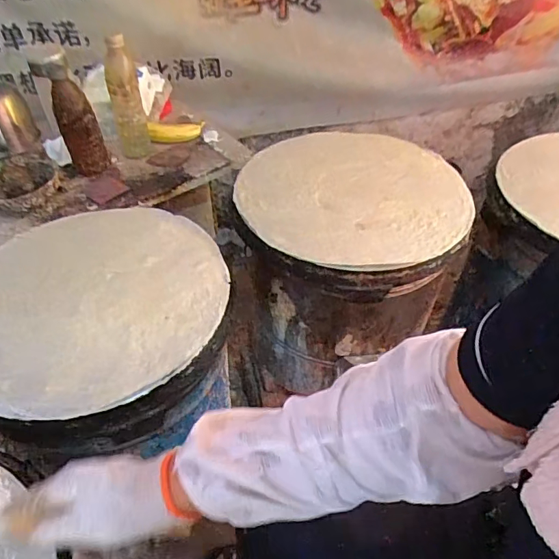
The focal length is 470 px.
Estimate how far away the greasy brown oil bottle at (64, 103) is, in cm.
89.3
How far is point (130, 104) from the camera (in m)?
0.89
